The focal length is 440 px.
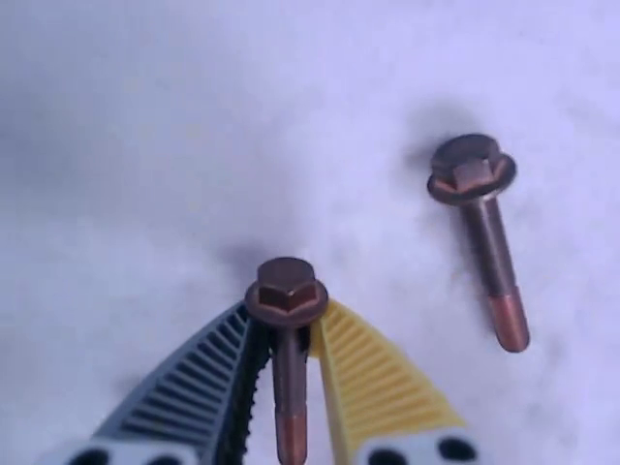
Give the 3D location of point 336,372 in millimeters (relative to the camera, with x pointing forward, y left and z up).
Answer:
(96, -6, -30)

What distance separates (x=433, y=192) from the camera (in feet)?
0.37

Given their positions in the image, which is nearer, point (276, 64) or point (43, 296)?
point (276, 64)

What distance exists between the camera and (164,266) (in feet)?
0.45

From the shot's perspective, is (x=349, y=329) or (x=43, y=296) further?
(x=43, y=296)

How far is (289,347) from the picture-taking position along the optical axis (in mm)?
114

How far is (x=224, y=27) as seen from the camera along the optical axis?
0.347ft

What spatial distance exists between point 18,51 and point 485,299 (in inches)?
5.88

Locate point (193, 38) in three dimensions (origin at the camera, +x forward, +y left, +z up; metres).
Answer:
(0.107, 0.029, 0.048)

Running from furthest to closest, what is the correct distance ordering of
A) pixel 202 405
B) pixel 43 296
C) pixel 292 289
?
1. pixel 43 296
2. pixel 292 289
3. pixel 202 405

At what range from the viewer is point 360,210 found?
12.8 cm

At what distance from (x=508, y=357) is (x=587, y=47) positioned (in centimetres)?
10.0

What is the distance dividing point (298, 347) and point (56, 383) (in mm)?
105

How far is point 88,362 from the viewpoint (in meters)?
0.16

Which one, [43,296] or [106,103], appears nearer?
[106,103]

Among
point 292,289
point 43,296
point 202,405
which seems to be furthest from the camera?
point 43,296

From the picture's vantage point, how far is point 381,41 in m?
0.11

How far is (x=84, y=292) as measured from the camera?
142mm

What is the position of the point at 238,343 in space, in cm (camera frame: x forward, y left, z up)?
(10.2, 1.7, -2.5)

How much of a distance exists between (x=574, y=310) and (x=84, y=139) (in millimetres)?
158

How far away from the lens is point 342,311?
0.372ft

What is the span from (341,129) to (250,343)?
6.0cm

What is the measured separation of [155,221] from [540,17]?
0.12 m
